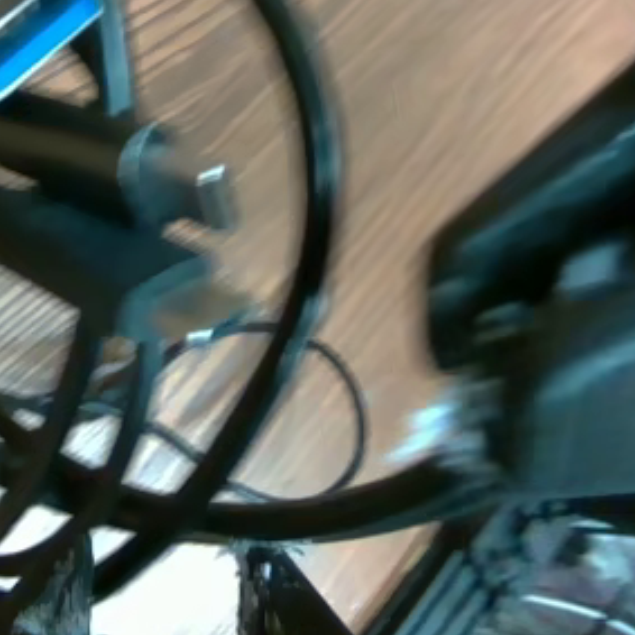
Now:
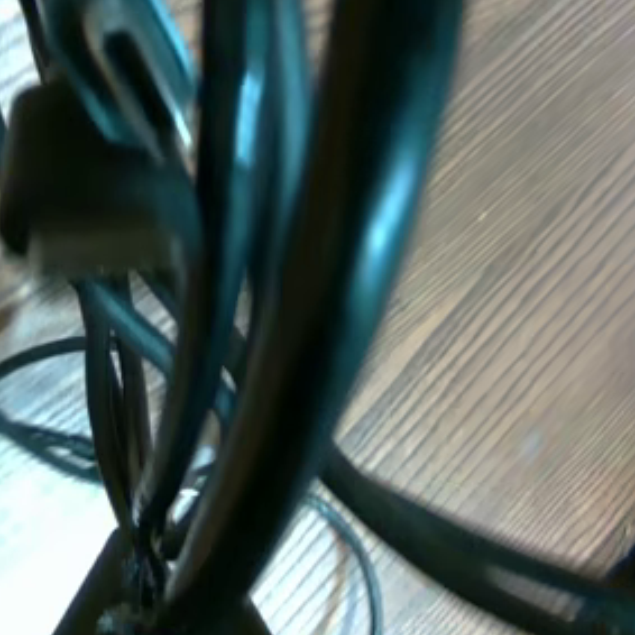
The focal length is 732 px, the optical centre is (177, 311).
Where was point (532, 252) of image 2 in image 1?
[351, 224]
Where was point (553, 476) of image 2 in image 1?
[391, 423]
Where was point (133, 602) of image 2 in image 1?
on the gripper
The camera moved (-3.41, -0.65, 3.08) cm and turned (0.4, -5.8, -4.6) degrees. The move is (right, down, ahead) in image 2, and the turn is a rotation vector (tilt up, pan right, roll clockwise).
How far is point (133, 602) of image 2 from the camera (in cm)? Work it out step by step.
Same point in image 1: it moves with the camera, so can't triangulate
Estimated depth ~ 7.3 cm
